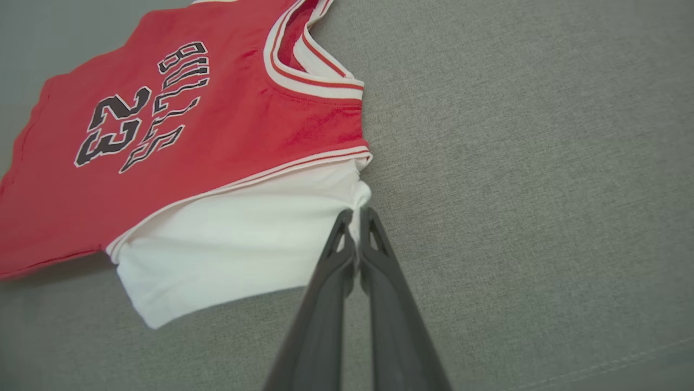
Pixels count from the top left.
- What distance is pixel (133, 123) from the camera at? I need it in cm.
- 25.0 centimeters.
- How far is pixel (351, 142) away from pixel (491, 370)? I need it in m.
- About 0.172 meters, straight-line.
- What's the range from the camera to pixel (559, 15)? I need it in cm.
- 21.2 centimeters, roughly.
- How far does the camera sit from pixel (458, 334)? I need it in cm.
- The camera is 16.7 centimeters from pixel (458, 334).
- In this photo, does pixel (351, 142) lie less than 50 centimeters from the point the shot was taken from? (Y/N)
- Y
